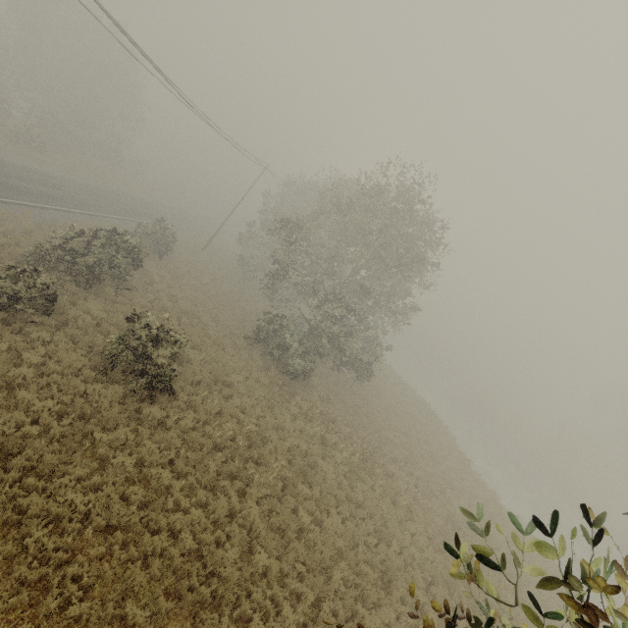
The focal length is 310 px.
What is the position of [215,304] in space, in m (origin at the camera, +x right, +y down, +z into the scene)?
(-7.47, -0.71, 23.80)

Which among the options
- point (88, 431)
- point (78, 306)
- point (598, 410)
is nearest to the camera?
point (88, 431)

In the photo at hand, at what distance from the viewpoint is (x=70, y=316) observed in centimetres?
1314

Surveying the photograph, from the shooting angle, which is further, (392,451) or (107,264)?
(392,451)

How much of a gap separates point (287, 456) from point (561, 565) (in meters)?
22.6

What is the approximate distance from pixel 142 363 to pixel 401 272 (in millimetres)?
14638

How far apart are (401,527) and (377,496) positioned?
62.2 inches

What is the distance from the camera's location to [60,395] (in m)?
9.77

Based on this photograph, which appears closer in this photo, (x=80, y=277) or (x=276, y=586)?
(x=276, y=586)

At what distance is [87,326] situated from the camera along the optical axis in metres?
12.8

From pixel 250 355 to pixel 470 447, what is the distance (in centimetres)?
2714

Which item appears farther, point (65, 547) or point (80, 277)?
point (80, 277)

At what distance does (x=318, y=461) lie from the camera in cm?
1433

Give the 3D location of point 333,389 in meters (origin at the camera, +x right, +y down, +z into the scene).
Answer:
(1.43, 5.59, 23.39)

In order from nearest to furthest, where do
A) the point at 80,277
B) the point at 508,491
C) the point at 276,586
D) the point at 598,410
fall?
the point at 276,586 < the point at 80,277 < the point at 508,491 < the point at 598,410

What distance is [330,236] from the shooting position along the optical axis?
24.0m

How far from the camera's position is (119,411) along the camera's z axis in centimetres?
1052
